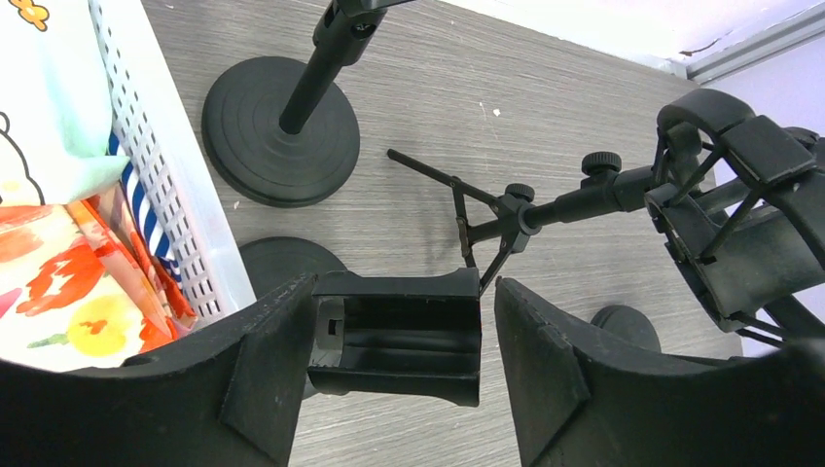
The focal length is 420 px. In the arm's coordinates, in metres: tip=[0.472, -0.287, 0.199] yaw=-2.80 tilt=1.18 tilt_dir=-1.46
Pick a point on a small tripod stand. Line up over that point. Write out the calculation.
Small tripod stand: at (611, 192)
Where the gripper would land: (405, 286)
Offset right in the image ≈ 0.129 m
Offset up in the image ≈ 0.059 m
Image right, in the arm's axes = (cos(yaw), sin(yaw)) = (cos(-2.80), sin(-2.80)) = (-0.942, -0.335)
Image up, in the arm's axes = (-sin(yaw), cos(yaw)) = (0.335, -0.942)
Move = offset right * image right + offset up * image up = 0.129 * (-0.942, -0.335) + 0.059 * (0.335, -0.942) = (-0.102, -0.099) m
New position = tip + move = (0.472, -0.287) + (-0.102, -0.099) = (0.370, -0.386) m
Length of the move = sqrt((-0.102)^2 + (-0.099)^2) = 0.142 m
Lined up to begin with (within 0.02 m)? 0.142 >= 0.02, so no
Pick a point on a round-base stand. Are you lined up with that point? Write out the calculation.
Round-base stand: at (284, 169)
Where the gripper would land: (405, 286)
Offset right in the image ≈ -0.016 m
Offset up in the image ≈ 0.096 m
Image right, in the arm's axes = (cos(yaw), sin(yaw)) = (cos(-2.80), sin(-2.80)) = (-0.942, -0.335)
Image up, in the arm's axes = (-sin(yaw), cos(yaw)) = (0.335, -0.942)
Move = offset right * image right + offset up * image up = -0.016 * (-0.942, -0.335) + 0.096 * (0.335, -0.942) = (0.047, -0.085) m
New position = tip + move = (0.472, -0.287) + (0.047, -0.085) = (0.519, -0.372) m
Length of the move = sqrt(0.047^2 + (-0.085)^2) = 0.097 m
Lined up (within 0.02 m)? 0.097 >= 0.02, so no
